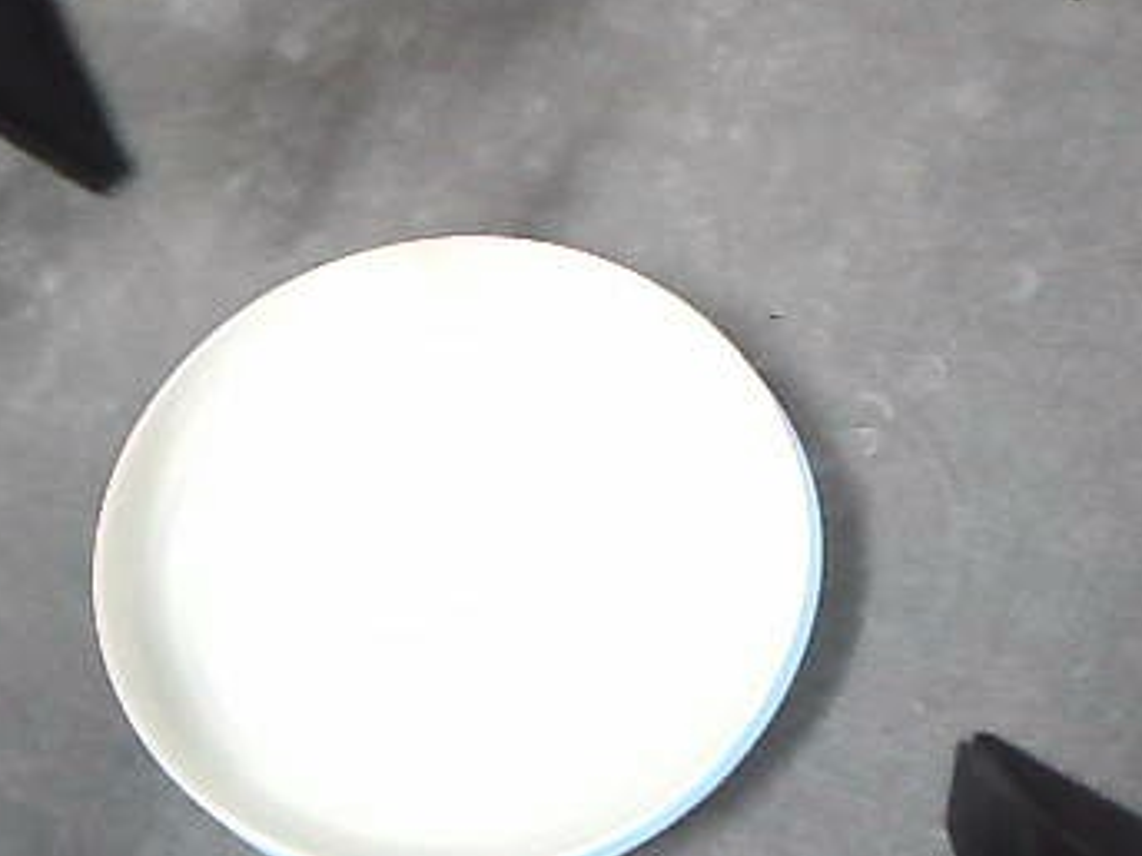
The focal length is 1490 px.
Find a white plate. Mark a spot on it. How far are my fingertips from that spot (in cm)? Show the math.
Where the fingertips would meet: at (410, 786), depth ~ 12.3 cm
White plate: at (456, 562), depth ~ 44.5 cm
Ahead = object depth - fingertip depth = 44.5 - 12.3 = 32.2 cm
Right of the fingertips ~ 1.6 cm
Down from the fingertips ~ 1.1 cm
Straight-line distance = sqrt(ahead**2 + right**2 + down**2) = sqrt(32.2**2 + 1.6**2 + 1.1**2) = 32.3 cm
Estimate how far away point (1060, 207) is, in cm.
46.8
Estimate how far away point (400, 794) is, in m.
0.41
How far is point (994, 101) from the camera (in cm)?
49.6
